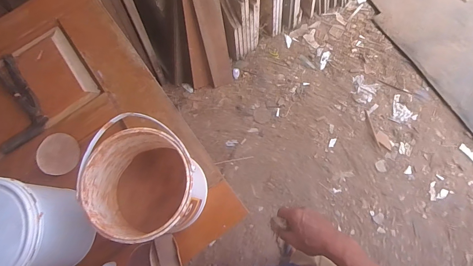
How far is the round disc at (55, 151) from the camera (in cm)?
68.7
